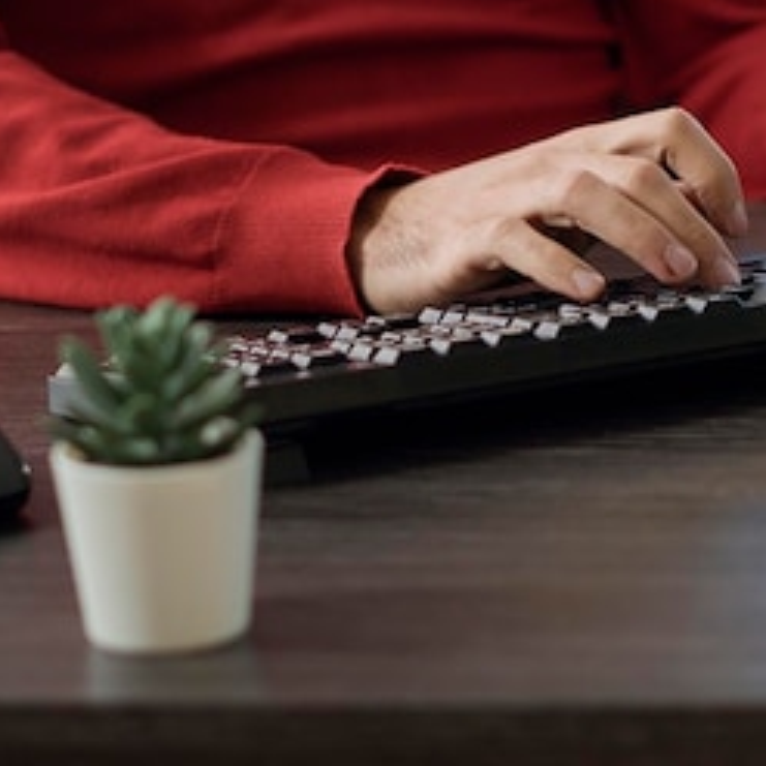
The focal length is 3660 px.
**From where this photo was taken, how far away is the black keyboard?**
1.46 m

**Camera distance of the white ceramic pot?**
1.22 m

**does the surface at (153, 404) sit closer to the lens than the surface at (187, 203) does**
yes

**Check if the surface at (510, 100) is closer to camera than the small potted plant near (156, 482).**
no

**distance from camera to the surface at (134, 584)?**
1.21 m

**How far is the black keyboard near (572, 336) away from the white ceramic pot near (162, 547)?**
0.28 m

